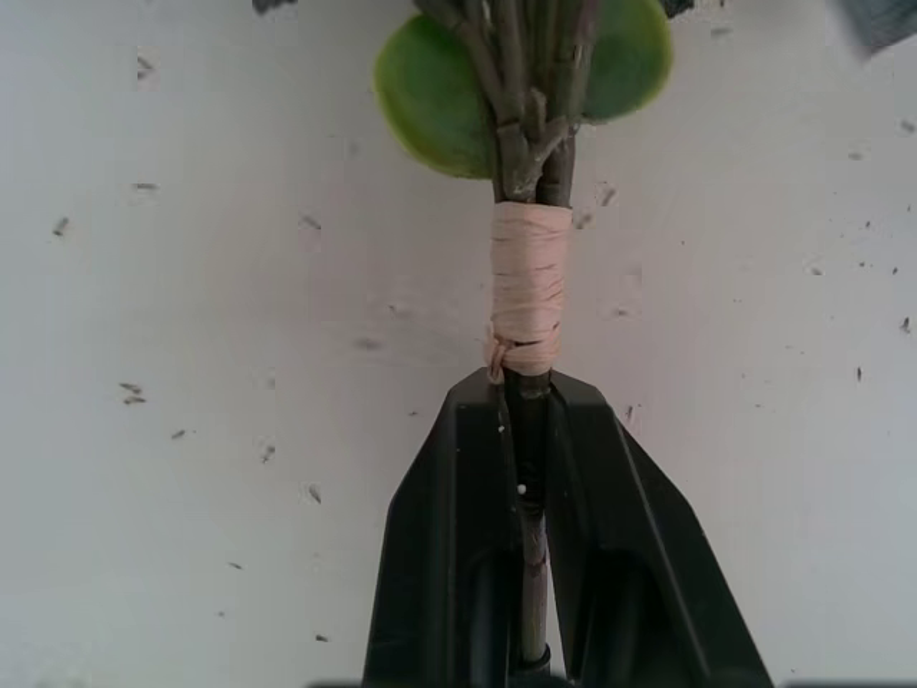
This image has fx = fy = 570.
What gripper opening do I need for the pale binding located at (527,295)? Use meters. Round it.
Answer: roughly 0.01 m
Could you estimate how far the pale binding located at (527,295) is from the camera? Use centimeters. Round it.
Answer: I'd say 8 cm.
